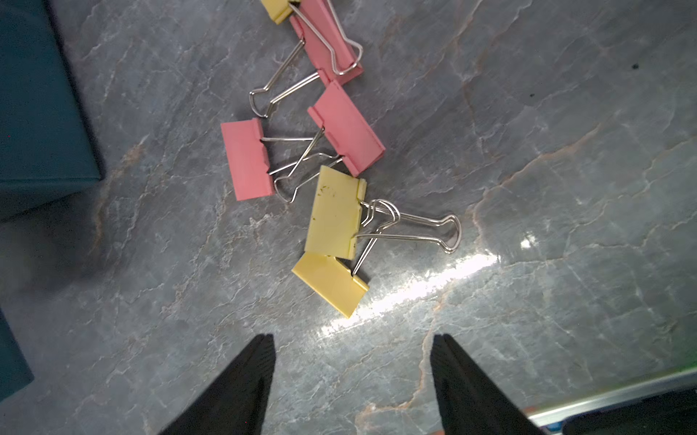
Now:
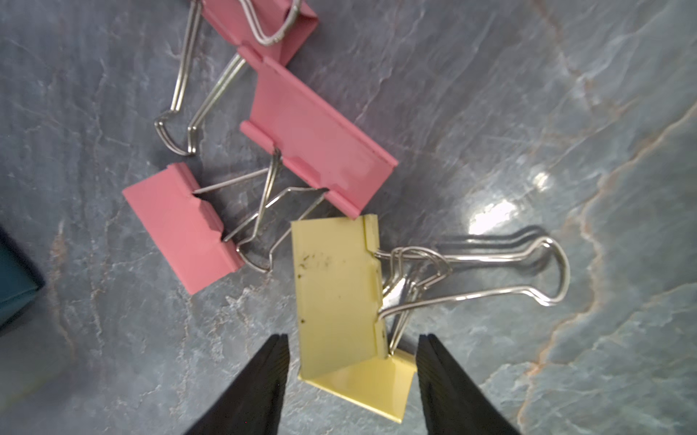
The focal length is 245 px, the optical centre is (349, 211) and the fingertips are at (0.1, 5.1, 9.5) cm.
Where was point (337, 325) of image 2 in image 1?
[330, 230]
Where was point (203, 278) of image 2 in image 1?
[248, 193]
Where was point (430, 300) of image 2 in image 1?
[385, 234]
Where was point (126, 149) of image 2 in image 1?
[221, 102]
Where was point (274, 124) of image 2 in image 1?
[326, 113]
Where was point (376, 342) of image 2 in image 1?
[349, 249]
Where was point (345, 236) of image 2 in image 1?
[347, 186]
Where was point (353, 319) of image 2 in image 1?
[340, 231]
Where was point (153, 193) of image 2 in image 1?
[237, 131]
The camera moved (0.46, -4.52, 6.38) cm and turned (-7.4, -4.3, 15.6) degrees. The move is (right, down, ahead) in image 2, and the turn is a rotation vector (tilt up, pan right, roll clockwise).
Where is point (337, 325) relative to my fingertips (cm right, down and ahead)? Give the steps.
Same point in image 1: (330, 230)
Lens distortion: small
With the camera's turn undone = (330, 230) rotated by (7.4, 4.3, -15.6) degrees = (350, 201)
Shift in y = 201 - 325 = -124 px
Pixels from centre = 201 - 211 = -10 px
Depth = (focal length · move down - pixels from centre · move ahead) / shift = (245 · (-4.52) - (-10) · 6.38) / (-124) = (-1107.4 - (-63.8)) / (-124) = -1043.6 / (-124) = 8.4 cm
Right of the camera ≈ -0.4 cm
Down from the camera ≈ 3.7 cm
Offset = (right, down, depth) - fingertips = (-0.4, 3.7, 8.4) - (0.1, 5.1, 9.5) = (-0.5, -1.4, -1.1) cm
Between the fingers? maybe
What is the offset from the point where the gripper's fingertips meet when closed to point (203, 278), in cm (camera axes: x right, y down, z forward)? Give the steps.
Same point in image 1: (248, 193)
Lens distortion: small
With the camera's turn undone = (248, 193) rotated by (7.4, 4.3, -15.6) degrees = (262, 187)
Shift in y = 187 - 278 = -91 px
Pixels from centre = 187 - 211 = -24 px
Depth = (focal length · move down - pixels from centre · move ahead) / shift = (245 · (-4.52) - (-24) · 6.38) / (-91) = (-1107.4 - (-153.12)) / (-91) = -954.28 / (-91) = 10.5 cm
Right of the camera ≈ -6.3 cm
Down from the camera ≈ 2.7 cm
Offset = (right, down, depth) - fingertips = (-6.3, 2.7, 10.5) - (0.1, 5.1, 9.5) = (-6.4, -2.4, 1.0) cm
Between the fingers? no
